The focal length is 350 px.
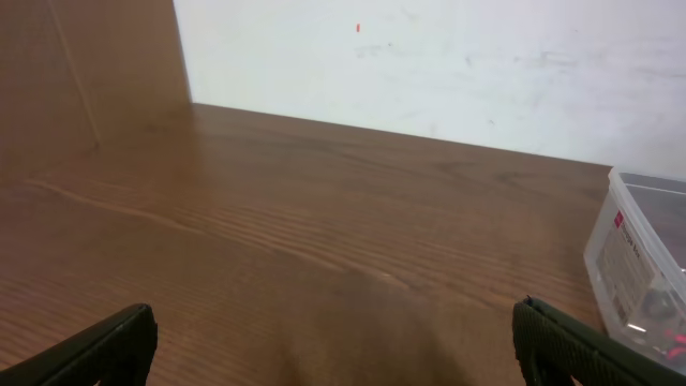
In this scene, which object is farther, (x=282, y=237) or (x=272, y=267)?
(x=282, y=237)

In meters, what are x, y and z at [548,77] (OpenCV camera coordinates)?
(0.300, -0.171, 0.509)

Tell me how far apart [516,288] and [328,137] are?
38.6cm

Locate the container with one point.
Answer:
(643, 267)

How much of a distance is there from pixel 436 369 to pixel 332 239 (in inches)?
6.53

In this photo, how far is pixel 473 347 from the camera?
269 millimetres

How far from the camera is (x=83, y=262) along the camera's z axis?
336 mm

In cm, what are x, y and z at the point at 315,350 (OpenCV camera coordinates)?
(-2.2, 11.9, 26.4)

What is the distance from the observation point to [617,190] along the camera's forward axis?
286 mm

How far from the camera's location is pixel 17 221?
0.386 meters

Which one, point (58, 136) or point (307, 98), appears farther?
point (307, 98)

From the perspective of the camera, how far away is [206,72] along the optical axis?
70.1cm

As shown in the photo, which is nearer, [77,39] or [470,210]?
[470,210]

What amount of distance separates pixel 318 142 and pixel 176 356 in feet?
1.307

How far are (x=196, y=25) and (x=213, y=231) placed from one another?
0.474m

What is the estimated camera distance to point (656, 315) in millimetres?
227

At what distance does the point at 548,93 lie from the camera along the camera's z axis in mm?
520

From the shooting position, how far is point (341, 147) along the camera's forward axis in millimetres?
571
